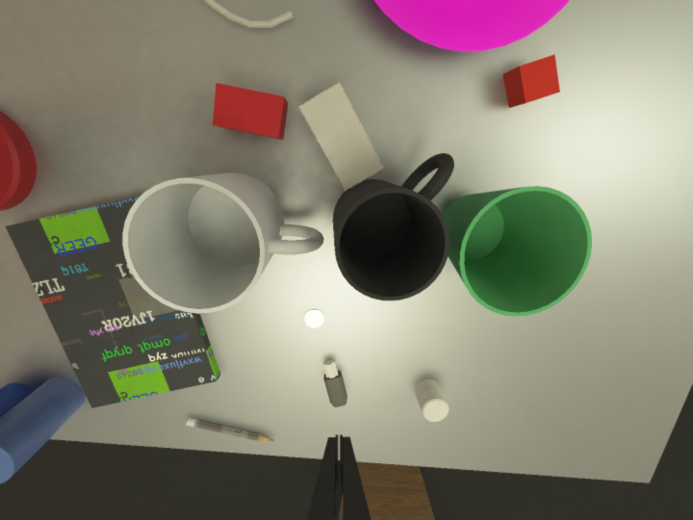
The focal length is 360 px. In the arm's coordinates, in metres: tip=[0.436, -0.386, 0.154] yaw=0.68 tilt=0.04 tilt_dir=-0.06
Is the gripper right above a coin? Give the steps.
Coin: at (314, 318)
Spot straight below the gripper: (333, 291)
Gap right in the picture ≈ -0.019 m
Gap up in the picture ≈ -0.027 m
Picture right, in the arm's axes = (cos(yaw), sin(yaw)) = (cos(0.68), sin(0.68)) = (0.778, 0.629)
Picture up, in the arm's axes = (-sin(yaw), cos(yaw)) = (-0.629, 0.778)
Move = gap right × picture right + gap up × picture up = -0.019 × (0.778, 0.629) + (-0.027) × (-0.629, 0.778) = (0.002, -0.033) m
New position = tip + move = (0.436, -0.386) + (0.002, -0.033) = (0.438, -0.419) m
Distance to move = √(0.002² + (-0.033)²) = 0.033 m
Lined up (within 0.02 m)? 0.033 ≥ 0.02, so no
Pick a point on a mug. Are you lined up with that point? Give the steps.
Mug: at (393, 233)
Spot straight below the gripper: (333, 291)
Gap right in the picture ≈ 0.054 m
Gap up in the picture ≈ 0.056 m
Picture right, in the arm's axes = (cos(yaw), sin(yaw)) = (cos(0.68), sin(0.68)) = (0.778, 0.629)
Picture up, in the arm's axes = (-sin(yaw), cos(yaw)) = (-0.629, 0.778)
Move = gap right × picture right + gap up × picture up = 0.054 × (0.778, 0.629) + 0.056 × (-0.629, 0.778) = (0.007, 0.078) m
New position = tip + move = (0.436, -0.386) + (0.007, 0.078) = (0.443, -0.308) m
Distance to move = √(0.007² + 0.078²) = 0.078 m
Lined up (within 0.02 m)? 0.078 ≥ 0.02, so no
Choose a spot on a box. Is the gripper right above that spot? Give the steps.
Box: at (341, 136)
Spot straight below the gripper: (333, 291)
Gap right in the picture ≈ 0.006 m
Gap up in the picture ≈ 0.139 m
Picture right, in the arm's axes = (cos(yaw), sin(yaw)) = (cos(0.68), sin(0.68)) = (0.778, 0.629)
Picture up, in the arm's axes = (-sin(yaw), cos(yaw)) = (-0.629, 0.778)
Move = gap right × picture right + gap up × picture up = 0.006 × (0.778, 0.629) + 0.139 × (-0.629, 0.778) = (-0.083, 0.112) m
New position = tip + move = (0.436, -0.386) + (-0.083, 0.112) = (0.353, -0.274) m
Distance to move = √((-0.083)² + 0.112²) = 0.139 m
Lined up (within 0.02 m)? 0.139 ≥ 0.02, so no
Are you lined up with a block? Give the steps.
Block: at (249, 111)
Spot straight below the gripper: (333, 291)
Gap right in the picture ≈ -0.064 m
Gap up in the picture ≈ 0.157 m
Picture right, in the arm's axes = (cos(yaw), sin(yaw)) = (cos(0.68), sin(0.68)) = (0.778, 0.629)
Picture up, in the arm's axes = (-sin(yaw), cos(yaw)) = (-0.629, 0.778)
Move = gap right × picture right + gap up × picture up = -0.064 × (0.778, 0.629) + 0.157 × (-0.629, 0.778) = (-0.149, 0.082) m
New position = tip + move = (0.436, -0.386) + (-0.149, 0.082) = (0.287, -0.304) m
Distance to move = √((-0.149)² + 0.082²) = 0.170 m
Lined up (within 0.02 m)? 0.170 ≥ 0.02, so no
